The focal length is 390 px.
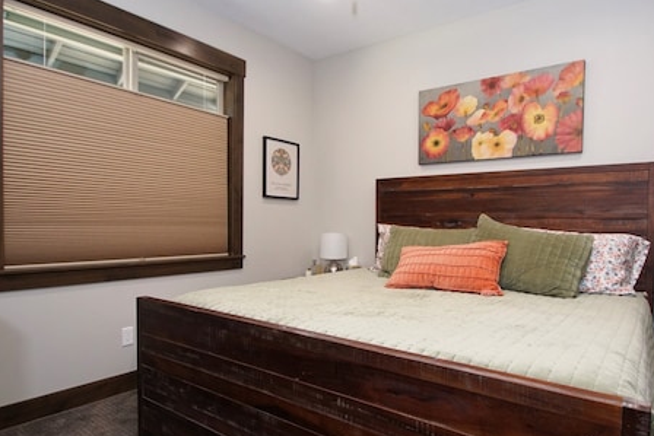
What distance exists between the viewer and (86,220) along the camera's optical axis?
2.54m

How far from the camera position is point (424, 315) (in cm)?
150

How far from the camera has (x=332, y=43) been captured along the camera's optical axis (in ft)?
11.6

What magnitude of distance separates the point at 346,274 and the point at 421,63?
185 cm

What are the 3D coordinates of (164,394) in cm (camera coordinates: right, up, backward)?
(-72, -80, -182)

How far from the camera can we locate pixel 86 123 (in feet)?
8.34

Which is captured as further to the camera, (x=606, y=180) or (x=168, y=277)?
(x=168, y=277)

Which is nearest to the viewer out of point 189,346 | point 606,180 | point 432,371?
point 432,371

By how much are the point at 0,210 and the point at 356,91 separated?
2.66 meters

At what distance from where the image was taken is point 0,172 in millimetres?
2226

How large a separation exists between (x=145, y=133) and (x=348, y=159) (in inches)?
65.3

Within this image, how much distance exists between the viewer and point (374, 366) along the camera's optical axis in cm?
111

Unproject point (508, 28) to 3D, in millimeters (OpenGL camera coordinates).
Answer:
(1340, 1385, -2739)

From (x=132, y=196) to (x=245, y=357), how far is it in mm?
1707

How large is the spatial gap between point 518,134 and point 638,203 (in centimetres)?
88

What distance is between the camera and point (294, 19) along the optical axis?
317 centimetres

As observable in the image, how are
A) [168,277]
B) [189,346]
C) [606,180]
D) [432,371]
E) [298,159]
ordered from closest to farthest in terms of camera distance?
[432,371], [189,346], [606,180], [168,277], [298,159]

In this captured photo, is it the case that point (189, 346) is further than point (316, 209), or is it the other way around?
point (316, 209)

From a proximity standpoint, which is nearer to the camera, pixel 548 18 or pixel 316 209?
pixel 548 18

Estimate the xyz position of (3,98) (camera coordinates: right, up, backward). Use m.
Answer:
(-1.65, 0.61, -2.25)

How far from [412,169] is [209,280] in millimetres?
1859

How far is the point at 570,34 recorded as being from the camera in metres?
2.48

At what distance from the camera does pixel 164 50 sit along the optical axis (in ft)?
9.42
